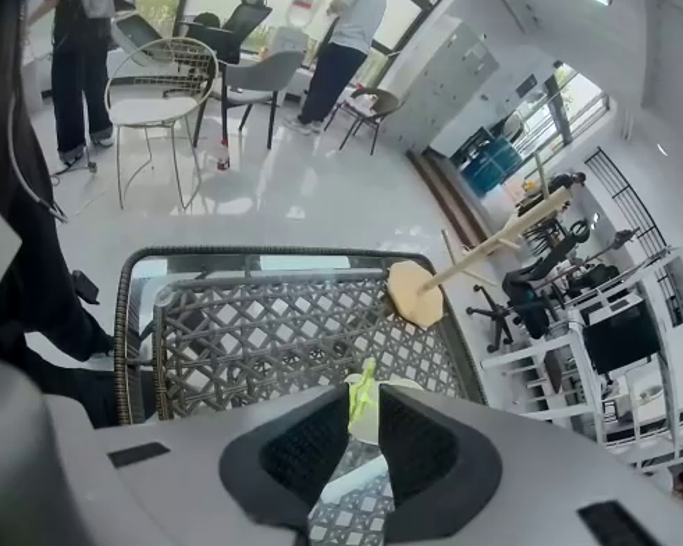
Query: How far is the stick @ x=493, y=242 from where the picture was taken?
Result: Estimated at 26.7cm.
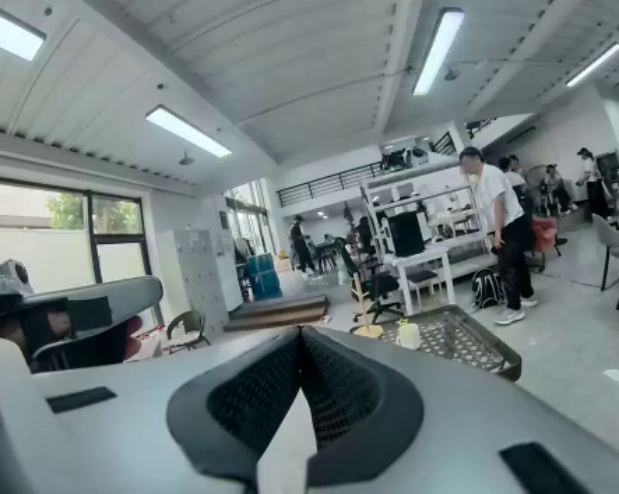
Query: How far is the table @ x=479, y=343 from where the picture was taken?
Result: Estimated at 67.8cm.
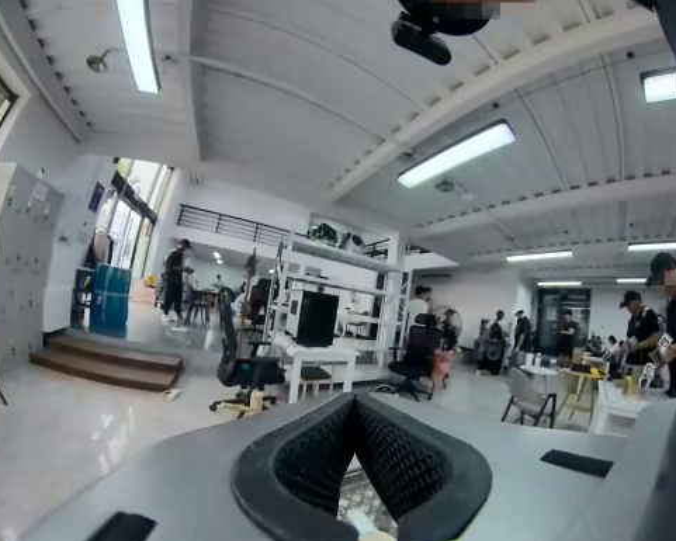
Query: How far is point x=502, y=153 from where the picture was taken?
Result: Estimated at 164.5cm.
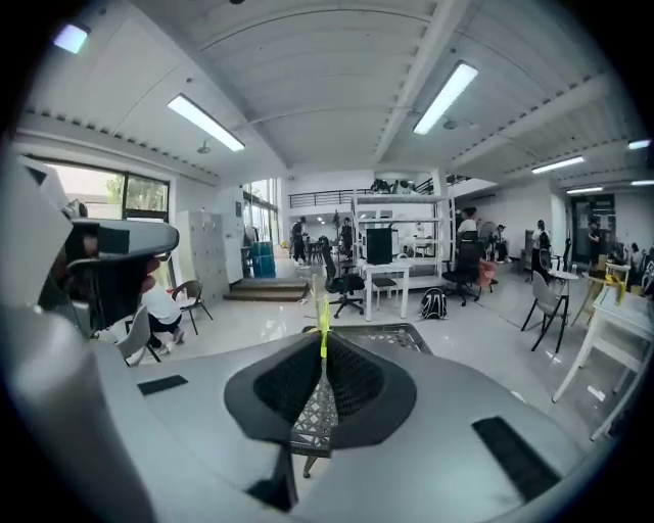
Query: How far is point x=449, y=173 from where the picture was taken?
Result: Estimated at 278.2cm.
